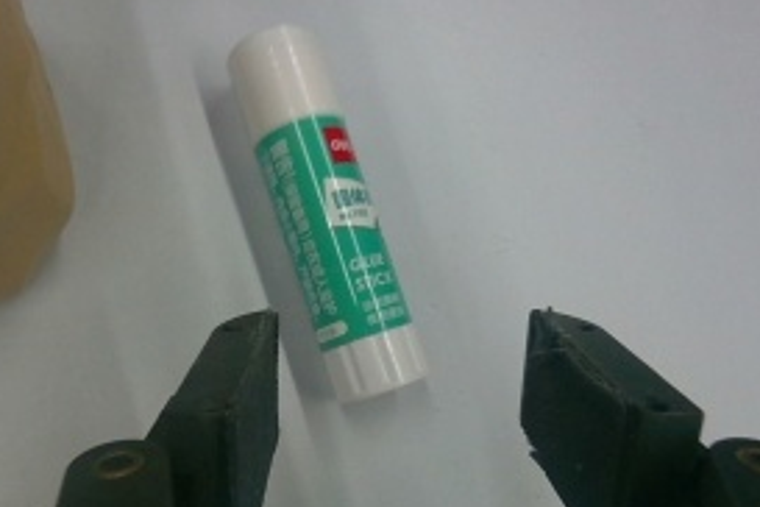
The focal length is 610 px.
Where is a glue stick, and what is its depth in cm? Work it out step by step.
Pixel: (366, 335)
Edge pixels: (265, 31), (385, 390)
Size in the image = sqrt((385 - 265)**2 + (390 - 31)**2) = 379 px
Actual size ~ 9.5 cm
Depth = focal length * actual size / size in the image = 610 * 9.5 / 379 = 15.3 cm
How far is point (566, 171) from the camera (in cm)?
20.6
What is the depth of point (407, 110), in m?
0.190
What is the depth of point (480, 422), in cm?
17.8
